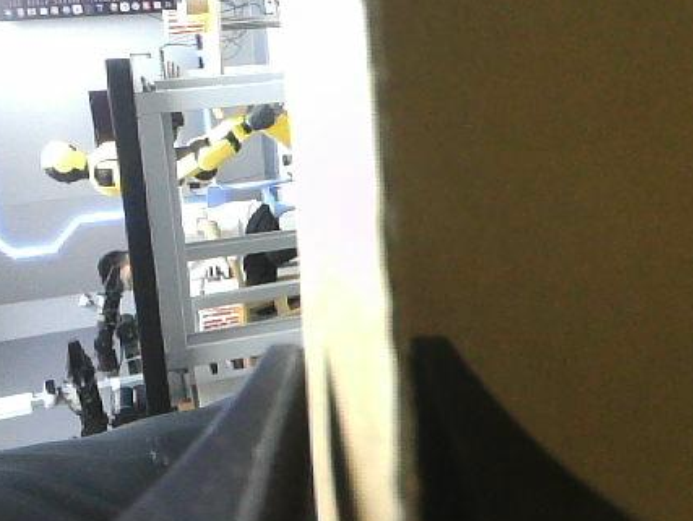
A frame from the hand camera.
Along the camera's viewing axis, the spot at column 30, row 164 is 17 ft out.
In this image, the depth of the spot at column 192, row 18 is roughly 13 ft.
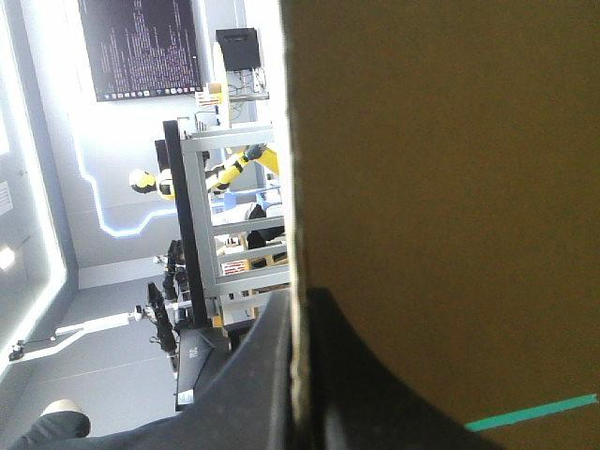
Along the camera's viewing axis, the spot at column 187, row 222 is 5 ft out.
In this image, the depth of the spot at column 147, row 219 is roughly 18 ft.
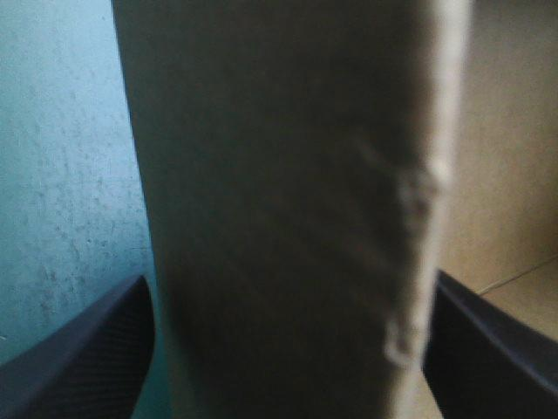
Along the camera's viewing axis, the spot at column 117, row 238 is 1 ft out.
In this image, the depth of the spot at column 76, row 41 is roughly 1 ft.
